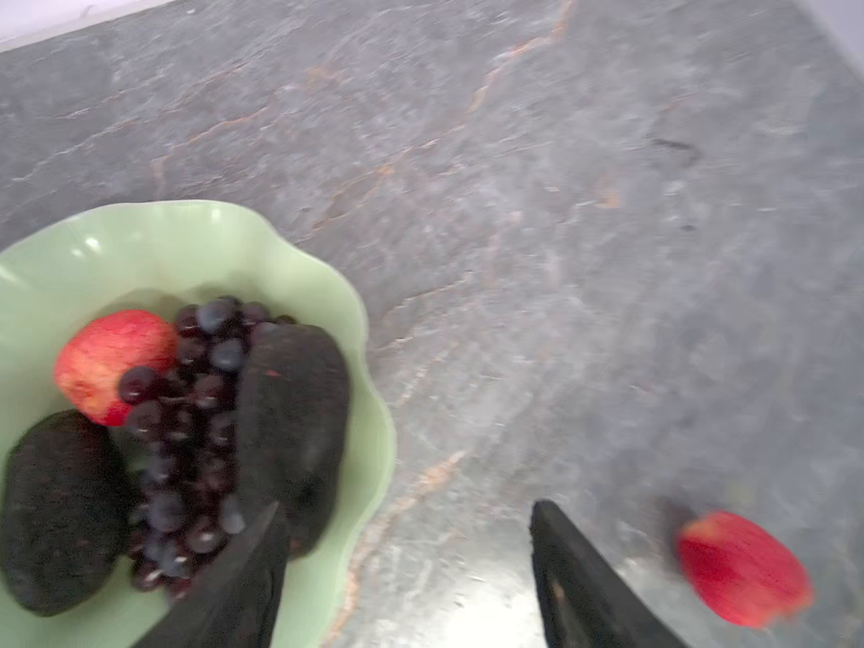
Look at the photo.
**What forward distance along the approach axis separates the fingertips from the grapes at 197,404? Measure in cm. Answer in JSON.**
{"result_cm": 7}

**What forward distance along the approach axis separates the fingertips from the fruit bowl at 18,292? Measure in cm. Answer in JSON.**
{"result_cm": 11}

**From the wrist camera, does the grapes at 197,404 show up left or right of the gripper? Answer in JSON.**
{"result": "left"}

**How much lateral travel brings the tool tip in line with the fruit bowl at 18,292? Measure in cm. Answer in JSON. Use signs: + is right.**
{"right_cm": -19}

